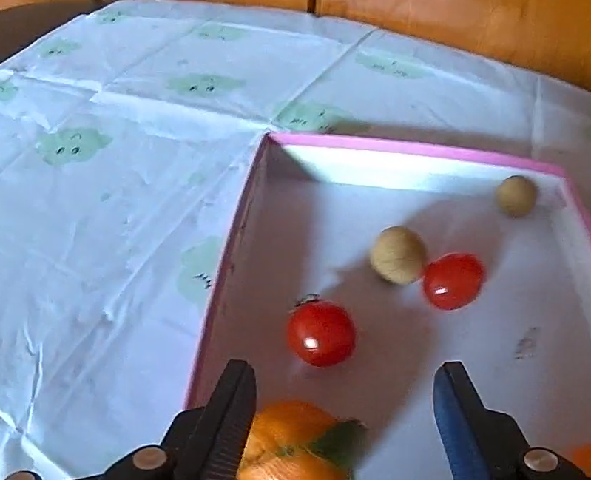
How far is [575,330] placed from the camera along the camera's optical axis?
197mm

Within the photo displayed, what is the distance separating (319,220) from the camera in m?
0.247

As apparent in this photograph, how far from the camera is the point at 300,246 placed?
9.23 inches

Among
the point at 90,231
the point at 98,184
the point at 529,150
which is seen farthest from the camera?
the point at 529,150

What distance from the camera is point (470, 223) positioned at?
24.8 cm

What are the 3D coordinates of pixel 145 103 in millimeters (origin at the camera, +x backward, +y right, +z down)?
(-341, -122, -109)

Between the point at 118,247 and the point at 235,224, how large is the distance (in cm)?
7.7

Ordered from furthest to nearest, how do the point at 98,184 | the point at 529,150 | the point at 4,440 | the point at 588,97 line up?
the point at 588,97 > the point at 529,150 > the point at 98,184 > the point at 4,440

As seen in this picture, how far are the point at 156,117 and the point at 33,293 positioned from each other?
16.8cm

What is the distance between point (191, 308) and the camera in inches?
8.37

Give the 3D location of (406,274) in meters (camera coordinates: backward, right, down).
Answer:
(-0.205, 0.051, 0.016)

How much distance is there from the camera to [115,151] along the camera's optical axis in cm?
30.0

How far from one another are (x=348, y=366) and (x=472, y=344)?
59 mm

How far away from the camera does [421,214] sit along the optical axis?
252 millimetres

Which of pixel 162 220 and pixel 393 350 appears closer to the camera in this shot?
pixel 393 350

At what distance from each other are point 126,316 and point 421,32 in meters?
0.431

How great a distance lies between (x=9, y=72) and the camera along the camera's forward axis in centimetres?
41.4

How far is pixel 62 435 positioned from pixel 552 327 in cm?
23.5

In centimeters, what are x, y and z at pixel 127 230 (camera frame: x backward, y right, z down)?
(-24.8, -9.6, -0.6)

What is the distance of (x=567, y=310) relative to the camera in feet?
0.675

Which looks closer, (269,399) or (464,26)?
(269,399)

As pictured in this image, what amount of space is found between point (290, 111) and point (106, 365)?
21.9 cm

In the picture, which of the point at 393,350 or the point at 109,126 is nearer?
the point at 393,350
